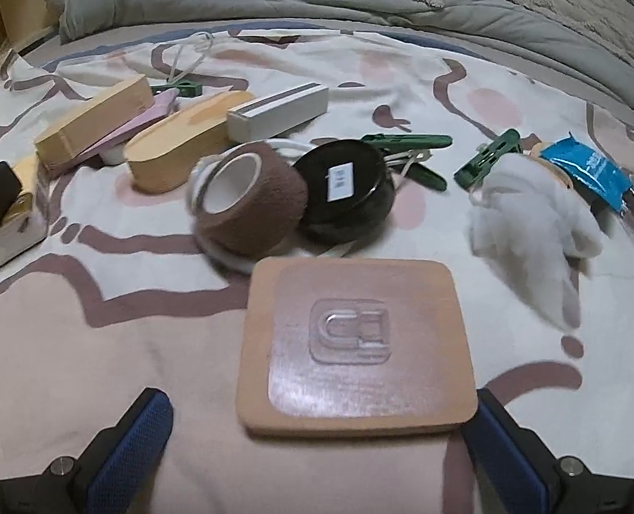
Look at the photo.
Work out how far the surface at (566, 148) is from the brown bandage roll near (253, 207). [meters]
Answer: 0.213 meters
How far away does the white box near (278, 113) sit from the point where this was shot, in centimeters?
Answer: 17.8 centimeters
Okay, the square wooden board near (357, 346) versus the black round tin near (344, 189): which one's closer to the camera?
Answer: the square wooden board
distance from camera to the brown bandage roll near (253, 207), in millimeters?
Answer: 117 millimeters
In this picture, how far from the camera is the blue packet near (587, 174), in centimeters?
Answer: 16.7 centimeters
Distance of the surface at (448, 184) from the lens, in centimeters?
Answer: 17.6 centimeters
